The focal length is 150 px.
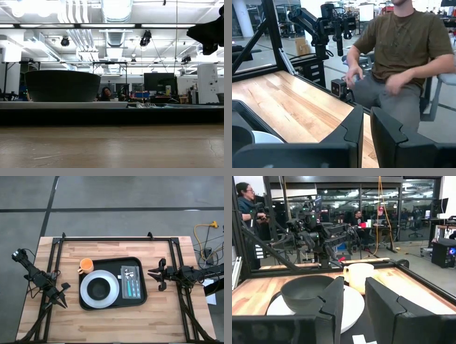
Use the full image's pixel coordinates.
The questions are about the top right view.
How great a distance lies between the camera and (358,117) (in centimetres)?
8.3

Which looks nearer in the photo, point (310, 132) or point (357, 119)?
point (357, 119)

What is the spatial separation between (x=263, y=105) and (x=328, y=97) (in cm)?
19.8

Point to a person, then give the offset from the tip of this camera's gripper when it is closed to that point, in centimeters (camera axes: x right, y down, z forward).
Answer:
(407, 51), offset (28.4, -17.4, 59.3)

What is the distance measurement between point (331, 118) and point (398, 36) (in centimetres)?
53.0

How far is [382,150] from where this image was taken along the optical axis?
74mm

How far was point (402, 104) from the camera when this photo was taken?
65.8 centimetres

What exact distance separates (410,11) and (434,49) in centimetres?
21.1

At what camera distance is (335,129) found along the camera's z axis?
0.223ft

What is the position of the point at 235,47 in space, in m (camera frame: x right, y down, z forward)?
(-0.620, -0.213, 0.901)

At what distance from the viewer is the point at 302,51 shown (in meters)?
3.55

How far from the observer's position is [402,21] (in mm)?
696

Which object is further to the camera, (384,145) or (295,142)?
(295,142)

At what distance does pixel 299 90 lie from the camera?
1.833 ft

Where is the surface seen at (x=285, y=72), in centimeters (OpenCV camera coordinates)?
(-27.8, -5.7, 74.3)

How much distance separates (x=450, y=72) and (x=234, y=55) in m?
1.11

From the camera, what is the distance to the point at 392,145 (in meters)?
0.06

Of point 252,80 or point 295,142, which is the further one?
point 252,80
